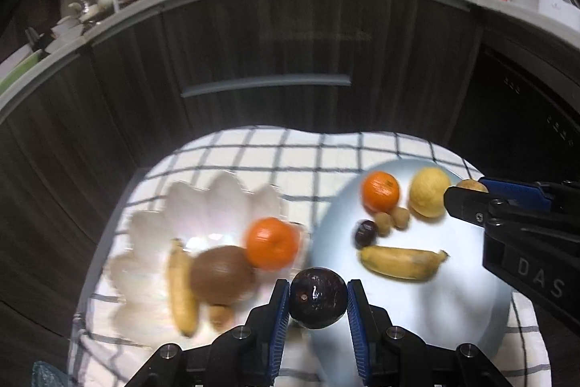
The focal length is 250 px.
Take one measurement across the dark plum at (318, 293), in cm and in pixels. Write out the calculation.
Physical span ≈ 3.0 cm
Endpoints: (318, 267), (318, 328)
Span in the image = 328 − 267 = 61 px
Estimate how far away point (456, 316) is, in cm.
21.1
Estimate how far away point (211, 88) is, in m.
0.686
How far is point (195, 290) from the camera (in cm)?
18.6
